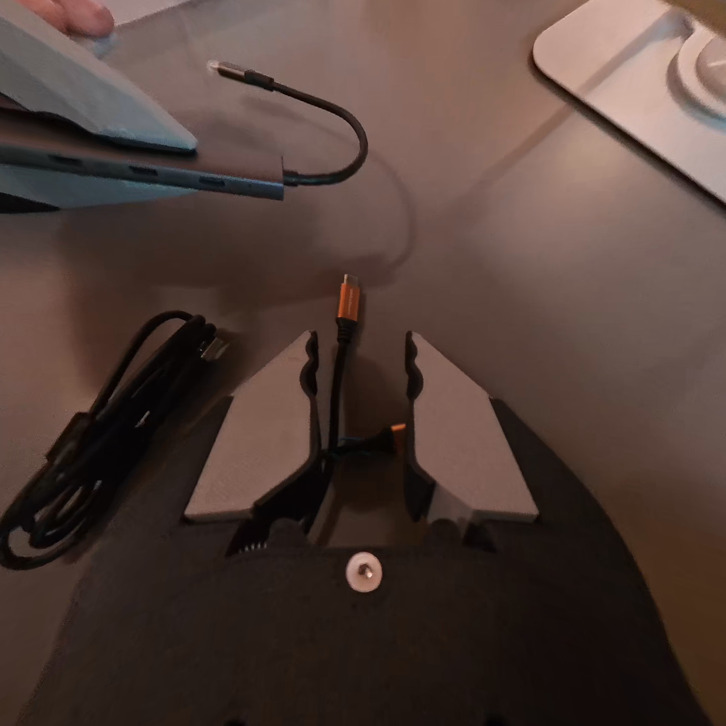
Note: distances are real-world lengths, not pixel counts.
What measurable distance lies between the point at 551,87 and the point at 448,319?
18.3 cm

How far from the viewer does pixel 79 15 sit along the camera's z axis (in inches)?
4.10

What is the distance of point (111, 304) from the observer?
0.582 ft

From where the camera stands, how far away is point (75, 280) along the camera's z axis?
183 mm

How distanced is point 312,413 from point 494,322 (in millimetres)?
122

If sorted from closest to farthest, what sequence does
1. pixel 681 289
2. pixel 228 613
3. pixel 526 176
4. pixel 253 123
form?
pixel 228 613 → pixel 681 289 → pixel 526 176 → pixel 253 123

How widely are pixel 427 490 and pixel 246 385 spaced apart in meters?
0.063

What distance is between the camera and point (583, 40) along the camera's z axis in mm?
209

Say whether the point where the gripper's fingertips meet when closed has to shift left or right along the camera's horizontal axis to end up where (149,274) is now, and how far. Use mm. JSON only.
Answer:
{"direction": "left", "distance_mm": 127}

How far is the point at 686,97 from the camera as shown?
19.2cm

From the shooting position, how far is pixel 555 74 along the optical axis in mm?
202

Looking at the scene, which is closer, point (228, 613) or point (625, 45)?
point (228, 613)

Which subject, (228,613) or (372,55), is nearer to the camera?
(228,613)

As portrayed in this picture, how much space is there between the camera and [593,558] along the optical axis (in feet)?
0.181

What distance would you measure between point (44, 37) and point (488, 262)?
18.8 cm

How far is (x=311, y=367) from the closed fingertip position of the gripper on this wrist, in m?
0.051

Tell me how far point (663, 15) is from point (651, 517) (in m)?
0.328

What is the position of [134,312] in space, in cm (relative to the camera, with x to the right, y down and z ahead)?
(-13.2, -2.9, 17.6)

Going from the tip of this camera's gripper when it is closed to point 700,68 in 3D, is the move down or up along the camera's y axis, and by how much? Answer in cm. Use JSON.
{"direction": "up", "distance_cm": 16.9}

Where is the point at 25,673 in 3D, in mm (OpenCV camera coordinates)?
(-148, 136, 133)

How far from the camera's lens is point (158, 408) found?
5.88 inches

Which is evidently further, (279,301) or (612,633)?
(279,301)

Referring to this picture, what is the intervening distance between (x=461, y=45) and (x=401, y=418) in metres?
0.268

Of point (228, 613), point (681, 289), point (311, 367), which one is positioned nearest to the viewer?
point (228, 613)

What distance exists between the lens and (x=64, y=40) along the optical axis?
0.090m

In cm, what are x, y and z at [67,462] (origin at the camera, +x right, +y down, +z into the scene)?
(-12.2, 4.1, 12.6)

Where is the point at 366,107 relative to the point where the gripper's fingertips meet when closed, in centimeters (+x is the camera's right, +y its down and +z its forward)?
(0.3, -15.9, 5.5)
